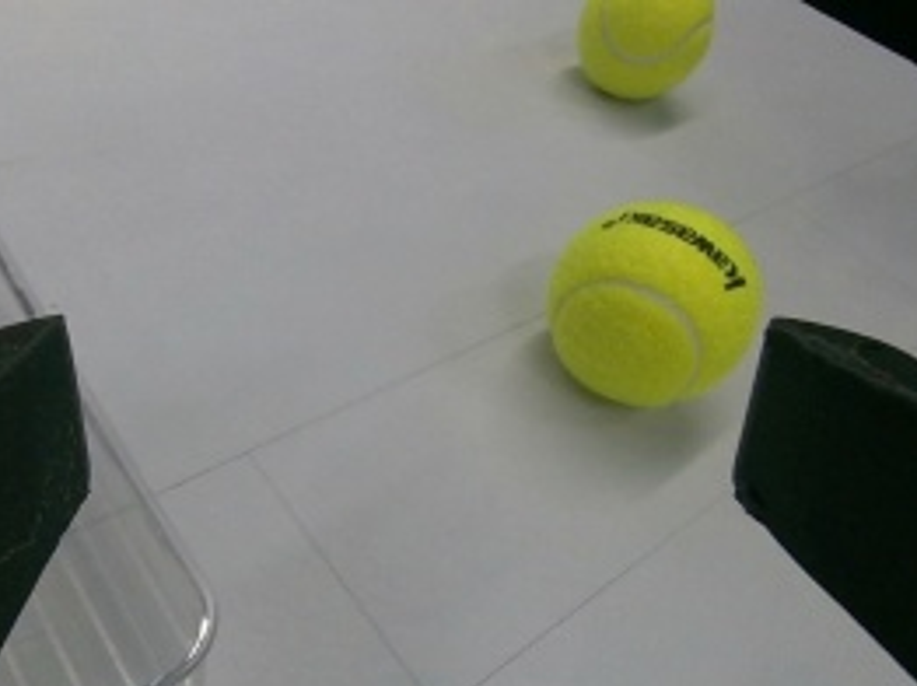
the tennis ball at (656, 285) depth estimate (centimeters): 22.1
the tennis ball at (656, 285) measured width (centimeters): 6.3
